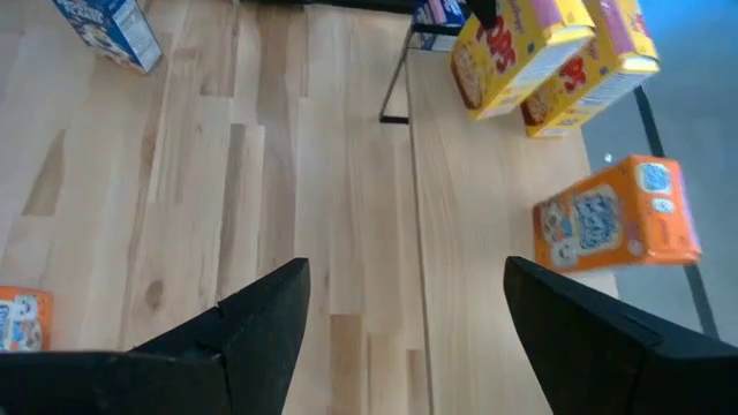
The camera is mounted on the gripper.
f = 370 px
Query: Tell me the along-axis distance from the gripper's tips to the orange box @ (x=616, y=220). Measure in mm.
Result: About 150mm.
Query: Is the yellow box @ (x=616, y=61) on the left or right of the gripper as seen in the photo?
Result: Right.
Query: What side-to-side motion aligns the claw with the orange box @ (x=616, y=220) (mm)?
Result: Right: 162mm.
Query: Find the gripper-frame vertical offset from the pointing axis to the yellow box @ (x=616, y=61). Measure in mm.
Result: Up: 61mm.
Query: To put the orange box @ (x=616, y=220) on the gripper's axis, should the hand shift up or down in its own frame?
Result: Down.
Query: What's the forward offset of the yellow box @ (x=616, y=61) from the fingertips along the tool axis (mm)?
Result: About 215mm.
